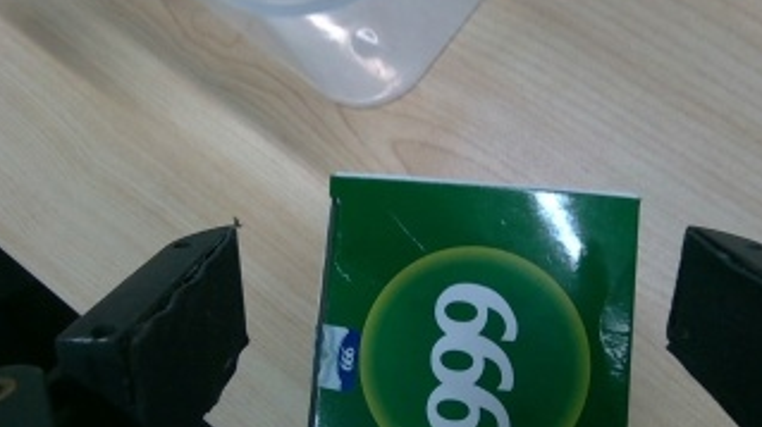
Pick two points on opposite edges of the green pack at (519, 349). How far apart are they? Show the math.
True size ~ 7.1 cm
Opposite edges: (321, 337), (628, 357)
Size in pixels = sqrt((628 - 321)**2 + (357 - 337)**2) = 308 px
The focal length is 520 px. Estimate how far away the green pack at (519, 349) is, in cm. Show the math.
Distance = focal length * true size / size in pixels = 520 * 7.1 / 308 = 12.0 cm
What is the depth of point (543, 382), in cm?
11.8
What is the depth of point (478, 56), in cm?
20.8
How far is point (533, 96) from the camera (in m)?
0.204
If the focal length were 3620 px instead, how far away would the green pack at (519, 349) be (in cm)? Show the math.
Distance = focal length * true size / size in pixels = 3620 * 7.1 / 308 = 83.4 cm
